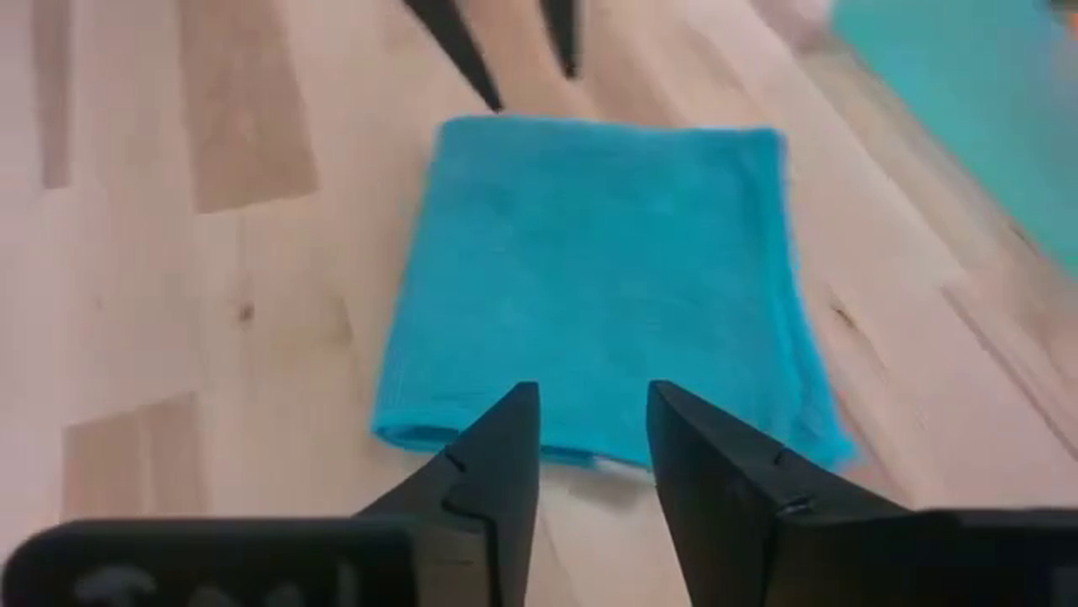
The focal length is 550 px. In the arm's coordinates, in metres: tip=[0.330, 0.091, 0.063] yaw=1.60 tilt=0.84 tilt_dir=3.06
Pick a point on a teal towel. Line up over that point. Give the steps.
Teal towel: at (600, 272)
Spot straight below the gripper: (543, 473)
Gap right in the picture ~ 0.021 m
Gap up in the picture ~ 0.074 m
Picture right, in the arm's axes = (cos(yaw), sin(yaw)) = (cos(1.60), sin(1.60)) = (-0.029, 1.000)
Picture up, in the arm's axes = (-sin(yaw), cos(yaw)) = (-1.000, -0.029)
Move = gap right * picture right + gap up * picture up = 0.021 * (-0.029, 1.000) + 0.074 * (-1.000, -0.029) = (-0.075, 0.019) m
Goal = tip + move = (0.330, 0.091) + (-0.075, 0.019) = (0.255, 0.110) m
Distance to move = sqrt((-0.075)**2 + 0.019**2) = 0.077 m
Lined up before moving (within 0.02 m)? 0.077 >= 0.02, so no
